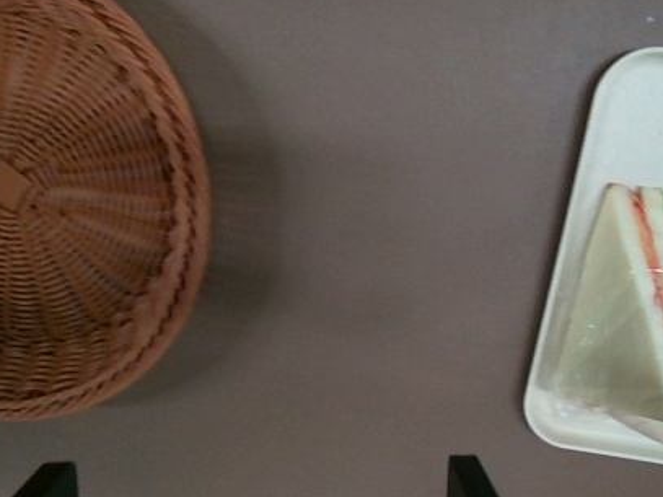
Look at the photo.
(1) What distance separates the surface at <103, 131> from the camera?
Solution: Its depth is about 16.0in.
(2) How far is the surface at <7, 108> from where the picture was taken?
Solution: Depth: 16.2in.
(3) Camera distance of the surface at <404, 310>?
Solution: 16.9in or so.
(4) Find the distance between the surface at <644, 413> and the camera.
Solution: Estimated at 12.8in.
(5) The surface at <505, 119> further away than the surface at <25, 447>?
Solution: No
